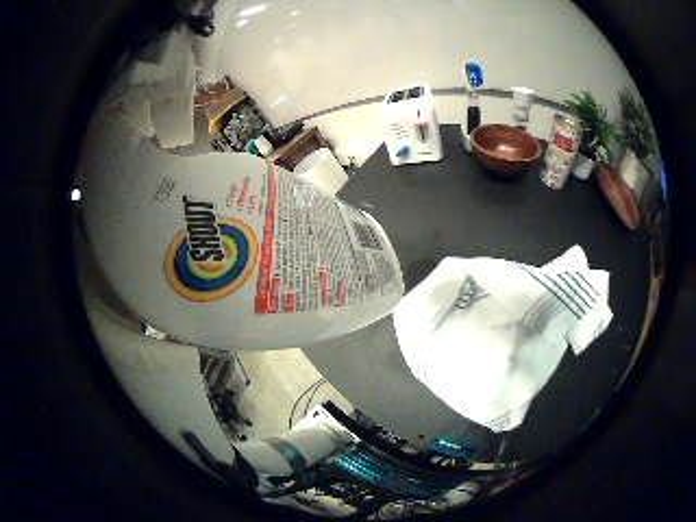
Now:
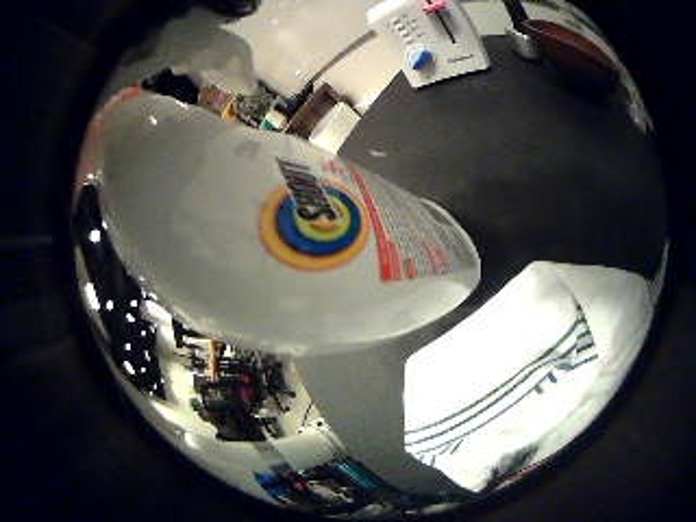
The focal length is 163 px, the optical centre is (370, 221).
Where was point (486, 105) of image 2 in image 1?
[433, 186]
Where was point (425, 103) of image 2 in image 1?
[398, 177]
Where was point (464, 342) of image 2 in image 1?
[420, 293]
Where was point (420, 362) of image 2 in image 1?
[402, 306]
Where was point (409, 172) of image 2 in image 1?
[388, 220]
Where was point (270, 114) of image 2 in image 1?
[259, 139]
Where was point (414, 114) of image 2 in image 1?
[391, 184]
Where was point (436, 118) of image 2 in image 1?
[404, 190]
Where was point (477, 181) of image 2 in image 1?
[422, 227]
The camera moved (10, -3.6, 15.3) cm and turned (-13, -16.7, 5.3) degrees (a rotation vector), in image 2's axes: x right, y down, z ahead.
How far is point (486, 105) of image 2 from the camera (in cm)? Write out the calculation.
In image 1: (433, 186)
Lens distortion: too large to triangulate
Depth ~ 16.2 cm
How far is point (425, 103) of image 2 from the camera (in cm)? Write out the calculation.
In image 1: (398, 177)
Lens distortion: too large to triangulate
Depth ~ 24.1 cm
